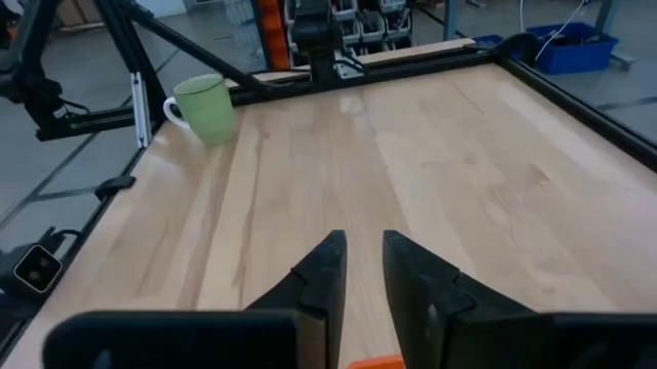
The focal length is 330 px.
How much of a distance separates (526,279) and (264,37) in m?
2.488

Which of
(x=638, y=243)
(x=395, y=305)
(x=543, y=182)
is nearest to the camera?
(x=395, y=305)

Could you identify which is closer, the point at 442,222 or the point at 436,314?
the point at 436,314

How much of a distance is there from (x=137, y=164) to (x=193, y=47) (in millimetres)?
245

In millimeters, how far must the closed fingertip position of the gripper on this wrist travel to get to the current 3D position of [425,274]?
37

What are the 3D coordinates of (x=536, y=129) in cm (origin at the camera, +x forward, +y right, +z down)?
(48.8, 30.5, -8.3)

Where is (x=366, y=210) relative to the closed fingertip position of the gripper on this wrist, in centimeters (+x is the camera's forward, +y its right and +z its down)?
(29.9, 3.5, 1.2)

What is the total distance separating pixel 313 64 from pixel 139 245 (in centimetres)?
46.7

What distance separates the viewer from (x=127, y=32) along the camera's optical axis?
59.9 cm

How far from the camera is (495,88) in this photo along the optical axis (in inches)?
23.85

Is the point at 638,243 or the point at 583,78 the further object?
the point at 583,78

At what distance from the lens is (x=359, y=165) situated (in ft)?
1.587

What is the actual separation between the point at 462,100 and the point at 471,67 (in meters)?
0.161

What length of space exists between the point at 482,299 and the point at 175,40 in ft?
2.309

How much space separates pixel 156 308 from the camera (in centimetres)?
34.2

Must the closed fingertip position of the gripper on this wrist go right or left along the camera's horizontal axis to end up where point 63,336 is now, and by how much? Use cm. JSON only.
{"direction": "left", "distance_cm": 3.9}

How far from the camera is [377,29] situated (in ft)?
6.904

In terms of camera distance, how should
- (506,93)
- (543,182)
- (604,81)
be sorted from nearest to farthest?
(543,182) < (506,93) < (604,81)

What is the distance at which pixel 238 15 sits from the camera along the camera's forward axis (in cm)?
233.3

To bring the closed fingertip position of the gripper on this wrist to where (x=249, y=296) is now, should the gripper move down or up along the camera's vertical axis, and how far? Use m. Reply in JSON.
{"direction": "down", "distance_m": 0.095}

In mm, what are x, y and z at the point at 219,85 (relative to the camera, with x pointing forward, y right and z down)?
(540, -181, -164)

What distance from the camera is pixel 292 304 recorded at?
0.060 m

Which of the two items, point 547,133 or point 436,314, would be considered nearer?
point 436,314

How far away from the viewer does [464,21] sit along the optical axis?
10.543ft

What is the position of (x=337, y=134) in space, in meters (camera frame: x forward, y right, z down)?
(0.561, 0.012, -0.086)

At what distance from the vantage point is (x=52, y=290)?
0.377 metres

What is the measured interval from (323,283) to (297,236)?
0.329m
